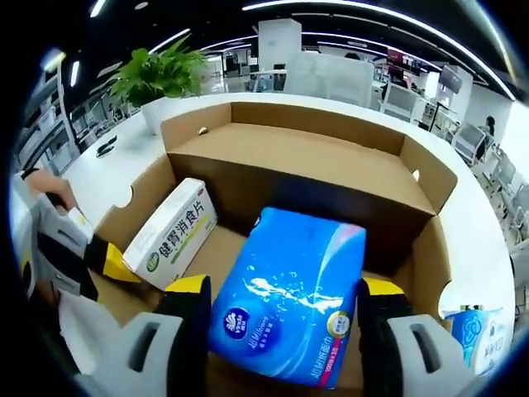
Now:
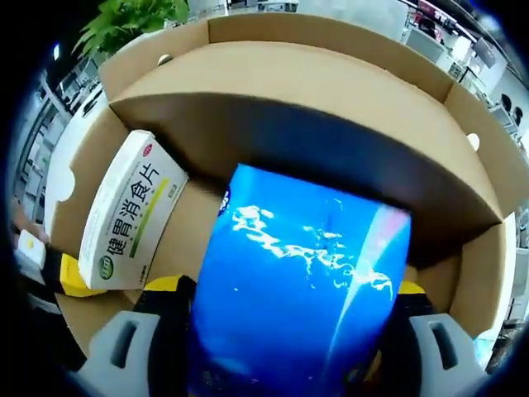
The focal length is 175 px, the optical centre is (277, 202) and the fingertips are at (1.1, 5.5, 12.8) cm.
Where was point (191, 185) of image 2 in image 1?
[220, 225]
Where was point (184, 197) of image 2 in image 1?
[214, 232]
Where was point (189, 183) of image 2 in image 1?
[218, 224]
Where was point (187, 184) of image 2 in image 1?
[217, 224]
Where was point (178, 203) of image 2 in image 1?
[210, 235]
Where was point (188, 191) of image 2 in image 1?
[217, 228]
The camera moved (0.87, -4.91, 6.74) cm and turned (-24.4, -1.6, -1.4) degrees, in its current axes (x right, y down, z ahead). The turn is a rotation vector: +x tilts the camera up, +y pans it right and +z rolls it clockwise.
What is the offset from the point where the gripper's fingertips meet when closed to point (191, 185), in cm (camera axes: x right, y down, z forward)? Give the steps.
In image 1: (220, 225)
Lens distortion: too large to triangulate
Depth by eye ≈ 14.0 cm
Right of the camera ≈ -7.5 cm
Down from the camera ≈ -1.5 cm
From the fingertips = (right, down, depth) - fingertips = (-7.5, -1.5, 14.0) - (1.1, 5.5, 12.8) = (-8.6, -7.0, 1.2) cm
Would closing now pinch that exact spot? no
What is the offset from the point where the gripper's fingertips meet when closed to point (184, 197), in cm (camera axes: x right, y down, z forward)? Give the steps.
In image 1: (214, 232)
Lens distortion: small
Corrected for the turn = (214, 232) rotated by (24.4, 1.6, 1.4) degrees = (219, 155)
Parallax in y = 155 - 197 = -42 px
Pixels from centre = 155 - 202 = -47 px
Depth = (focal length × move down - pixels from centre × move ahead) / parallax = (175 × (-4.91) - (-47) × 6.74) / (-42) = (-859.25 - (-316.78)) / (-42) = -542.47 / (-42) = 12.9 cm
Right of the camera ≈ -7.6 cm
Down from the camera ≈ -0.5 cm
From the fingertips = (right, down, depth) - fingertips = (-7.6, -0.5, 12.9) - (1.1, 5.5, 12.8) = (-8.7, -6.0, 0.1) cm
Would closing now pinch that exact spot? no
